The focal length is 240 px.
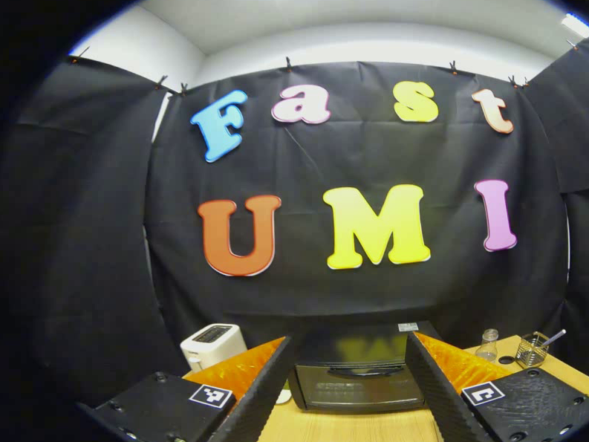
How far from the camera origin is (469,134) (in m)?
0.666

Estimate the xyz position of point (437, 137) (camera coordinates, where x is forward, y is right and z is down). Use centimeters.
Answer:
(71.1, 50.2, -37.0)

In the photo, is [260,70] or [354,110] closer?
[354,110]

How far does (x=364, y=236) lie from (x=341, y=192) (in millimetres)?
178

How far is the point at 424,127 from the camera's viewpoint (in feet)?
2.380

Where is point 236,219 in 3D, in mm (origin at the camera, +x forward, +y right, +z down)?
(791, -198, -8)

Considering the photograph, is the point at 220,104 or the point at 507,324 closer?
the point at 507,324

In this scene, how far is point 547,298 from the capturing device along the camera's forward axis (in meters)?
0.467

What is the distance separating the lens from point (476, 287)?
1.924 ft

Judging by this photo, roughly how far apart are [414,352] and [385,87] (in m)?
1.019

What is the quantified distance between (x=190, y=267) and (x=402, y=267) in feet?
2.338

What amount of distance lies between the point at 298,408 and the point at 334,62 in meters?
1.387

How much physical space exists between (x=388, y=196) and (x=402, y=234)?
148 mm

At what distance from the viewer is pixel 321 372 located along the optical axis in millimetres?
348

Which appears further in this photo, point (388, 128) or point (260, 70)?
point (260, 70)

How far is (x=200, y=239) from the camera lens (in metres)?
0.791

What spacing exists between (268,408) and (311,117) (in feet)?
2.955

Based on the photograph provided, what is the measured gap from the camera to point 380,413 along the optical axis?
1.033 feet

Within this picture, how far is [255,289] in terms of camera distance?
0.735 meters

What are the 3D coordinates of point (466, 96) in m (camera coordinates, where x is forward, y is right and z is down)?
(0.690, 0.683, -0.649)

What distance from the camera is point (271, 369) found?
10.0 cm
